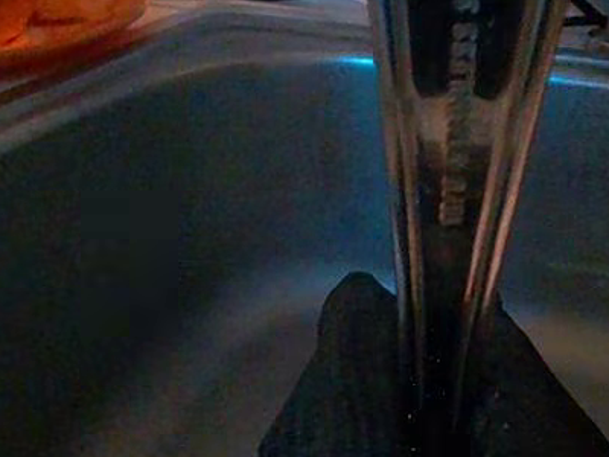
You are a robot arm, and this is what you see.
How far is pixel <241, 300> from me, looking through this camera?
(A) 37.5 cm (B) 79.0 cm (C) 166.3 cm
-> (A) 37.5 cm
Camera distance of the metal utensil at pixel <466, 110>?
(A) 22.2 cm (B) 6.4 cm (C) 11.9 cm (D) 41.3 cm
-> (B) 6.4 cm
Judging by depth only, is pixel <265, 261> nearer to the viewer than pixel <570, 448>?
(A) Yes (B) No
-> (B) No
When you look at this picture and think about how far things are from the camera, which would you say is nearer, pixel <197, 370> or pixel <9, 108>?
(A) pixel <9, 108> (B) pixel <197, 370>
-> (A) pixel <9, 108>
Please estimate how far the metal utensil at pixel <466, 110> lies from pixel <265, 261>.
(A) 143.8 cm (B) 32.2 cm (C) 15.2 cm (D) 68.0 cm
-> (B) 32.2 cm
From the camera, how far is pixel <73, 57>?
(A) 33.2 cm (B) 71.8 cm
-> (A) 33.2 cm
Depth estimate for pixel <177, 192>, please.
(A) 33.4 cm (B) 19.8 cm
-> (A) 33.4 cm
